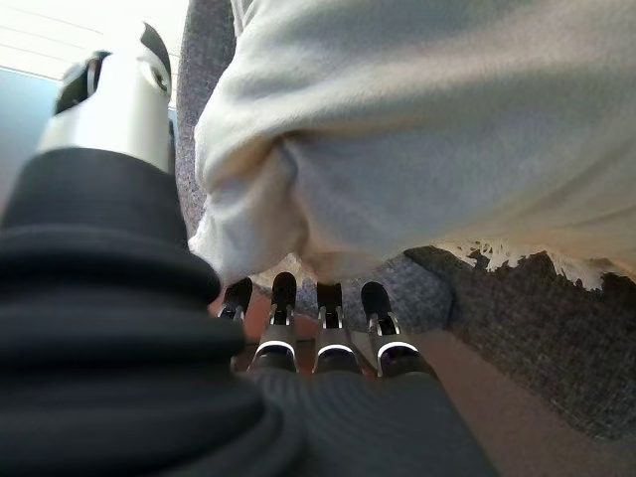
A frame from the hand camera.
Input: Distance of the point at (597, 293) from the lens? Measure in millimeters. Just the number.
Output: 280
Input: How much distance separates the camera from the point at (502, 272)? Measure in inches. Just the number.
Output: 14.0
